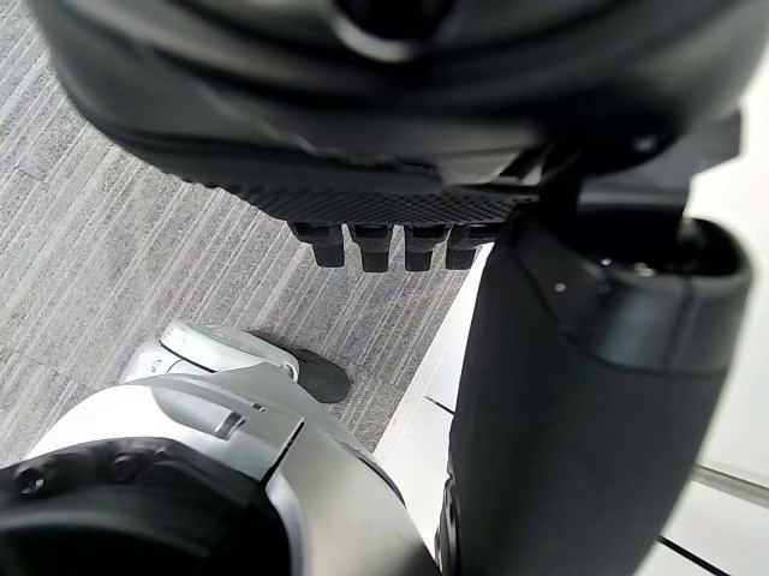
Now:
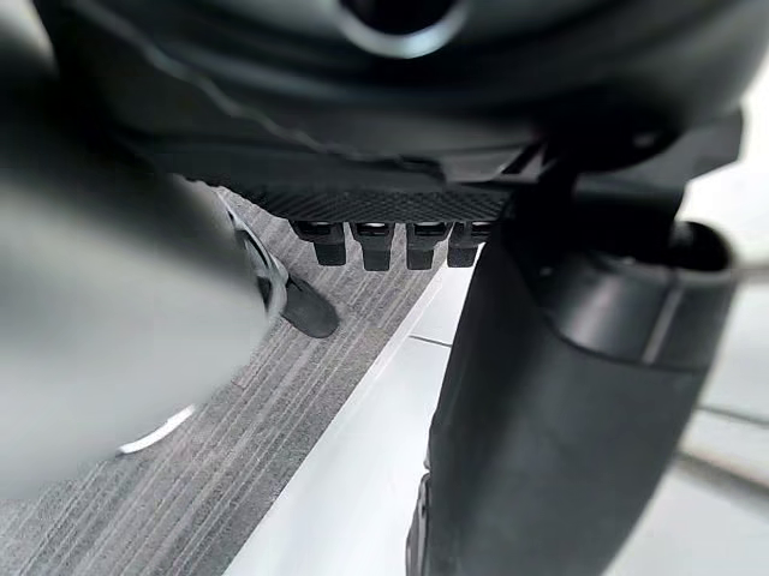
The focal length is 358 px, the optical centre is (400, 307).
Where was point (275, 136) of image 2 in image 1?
on the gripper
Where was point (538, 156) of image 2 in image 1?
on the gripper
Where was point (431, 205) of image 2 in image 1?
on the gripper
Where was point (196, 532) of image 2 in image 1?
out of view
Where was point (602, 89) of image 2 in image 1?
on the gripper
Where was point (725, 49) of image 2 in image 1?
on the gripper
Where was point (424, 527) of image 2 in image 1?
on the gripper
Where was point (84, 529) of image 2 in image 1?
out of view
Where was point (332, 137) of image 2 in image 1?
on the gripper
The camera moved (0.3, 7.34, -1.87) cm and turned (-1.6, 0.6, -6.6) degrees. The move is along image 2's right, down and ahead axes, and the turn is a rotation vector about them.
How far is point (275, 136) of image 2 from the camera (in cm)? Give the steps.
Same point in image 1: it moves with the camera, so can't triangulate
Depth by eye: about 5.4 cm
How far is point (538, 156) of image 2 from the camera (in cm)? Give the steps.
Same point in image 1: it moves with the camera, so can't triangulate
Depth by eye: about 5.3 cm
